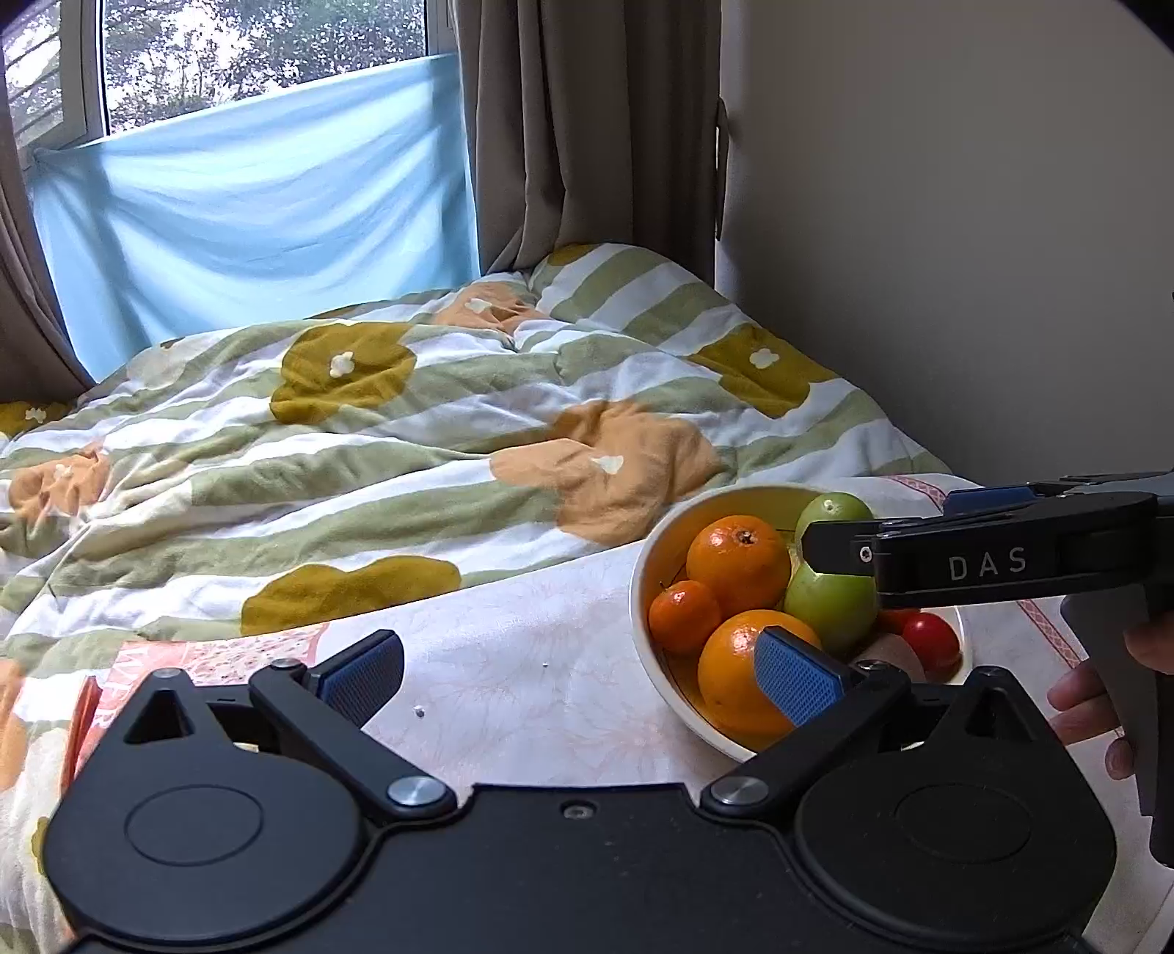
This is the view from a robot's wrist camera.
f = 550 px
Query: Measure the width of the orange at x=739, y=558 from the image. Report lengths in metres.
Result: Approximately 0.056 metres.
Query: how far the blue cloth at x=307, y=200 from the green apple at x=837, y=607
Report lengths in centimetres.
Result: Approximately 140.3 centimetres.
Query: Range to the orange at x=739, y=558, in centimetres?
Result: Approximately 27.7 centimetres.
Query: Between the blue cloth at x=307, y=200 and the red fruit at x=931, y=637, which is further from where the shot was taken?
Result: The blue cloth.
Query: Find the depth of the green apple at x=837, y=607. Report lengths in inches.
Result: Approximately 9.9 inches.
